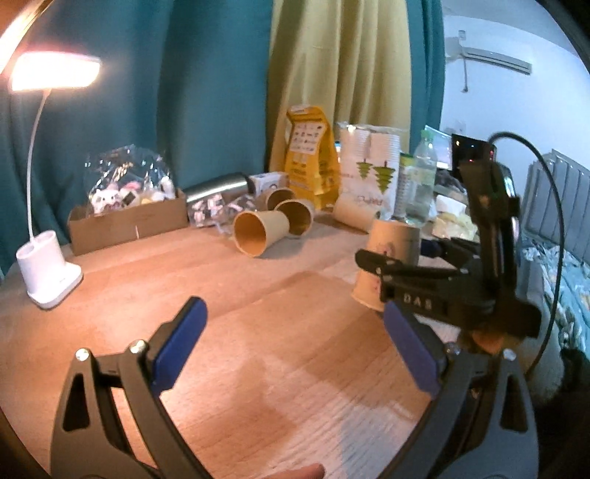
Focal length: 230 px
[request] Estimate the camera-relative 3D coordinates of the beige paper cup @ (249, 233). Units: cm. Axes: x right, y down, z forward.
[reply] [-7.3, -1.1, 36.7]
